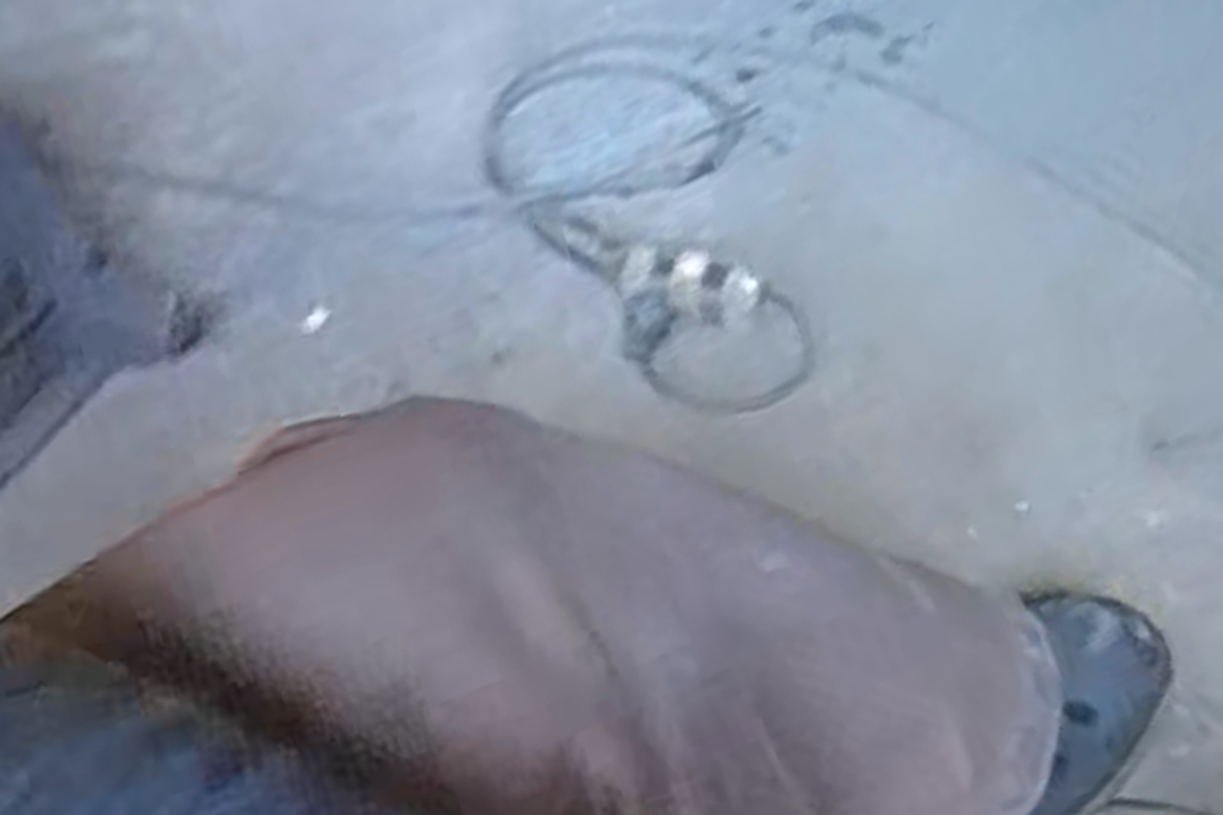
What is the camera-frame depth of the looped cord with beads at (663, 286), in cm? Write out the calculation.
Edge pixels: (546, 58), (800, 386)
Physical span across the line of sight ≈ 28.1 cm
Apparent span = √((800 - 546)² + (386 - 58)²) = 415 px
Focal length ≈ 1530 px
Depth = focal length · physical span / apparent span = 1530 · 28.1 / 415 = 103.6 cm
